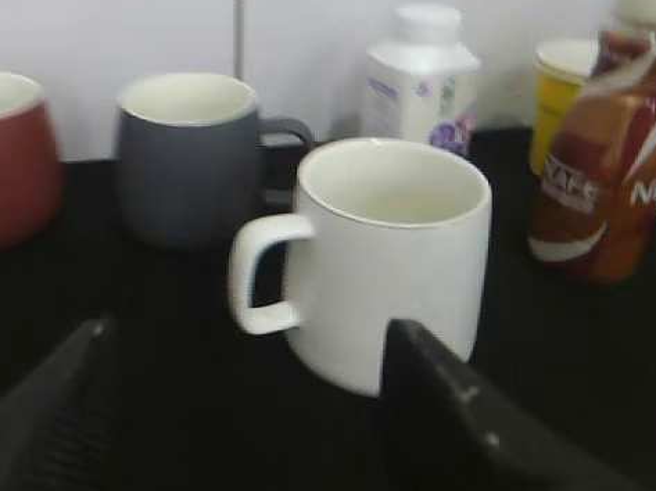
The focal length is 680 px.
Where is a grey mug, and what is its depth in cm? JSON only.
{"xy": [193, 157], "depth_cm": 36.3}
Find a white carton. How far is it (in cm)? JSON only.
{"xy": [420, 76], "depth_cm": 41.0}
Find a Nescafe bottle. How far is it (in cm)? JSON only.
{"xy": [608, 160], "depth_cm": 34.3}
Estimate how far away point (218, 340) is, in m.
0.325
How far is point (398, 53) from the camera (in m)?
0.422
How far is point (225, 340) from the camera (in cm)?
32.5
